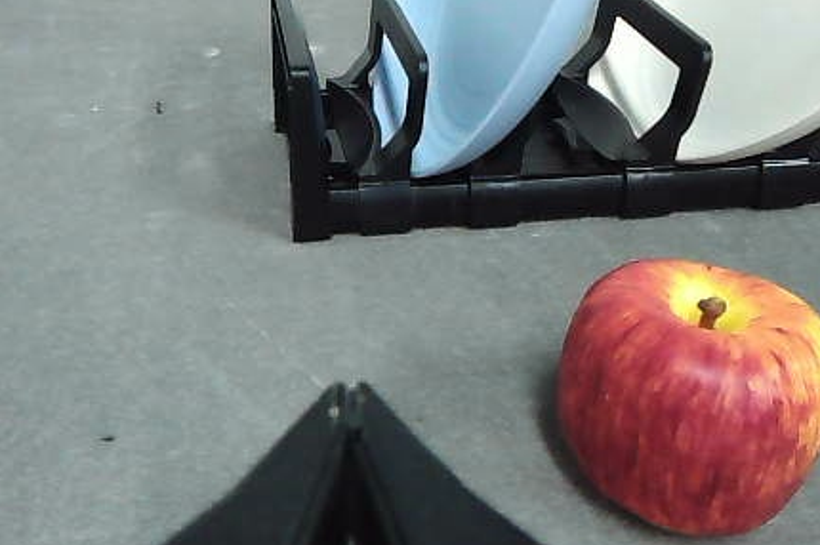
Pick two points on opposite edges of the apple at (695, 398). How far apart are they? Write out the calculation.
Real size ~ 7.5 cm
Edges: (661, 525), (730, 270)
Apparent size = sqrt((730 - 661)**2 + (525 - 270)**2) = 264 px
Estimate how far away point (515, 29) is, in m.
0.369
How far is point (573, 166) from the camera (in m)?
0.420
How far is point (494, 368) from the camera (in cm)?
31.1
